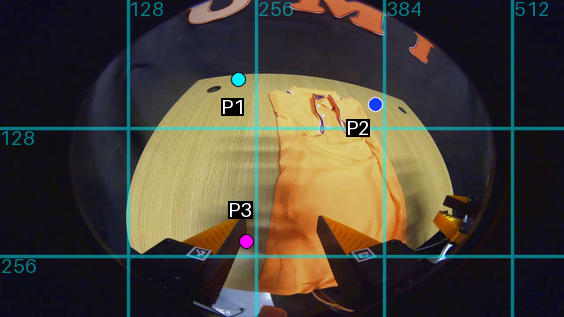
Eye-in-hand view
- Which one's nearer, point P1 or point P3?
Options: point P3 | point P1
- point P3
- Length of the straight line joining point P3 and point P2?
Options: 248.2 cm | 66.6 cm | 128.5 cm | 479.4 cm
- 66.6 cm
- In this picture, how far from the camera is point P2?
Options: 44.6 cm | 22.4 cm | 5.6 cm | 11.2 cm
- 44.6 cm
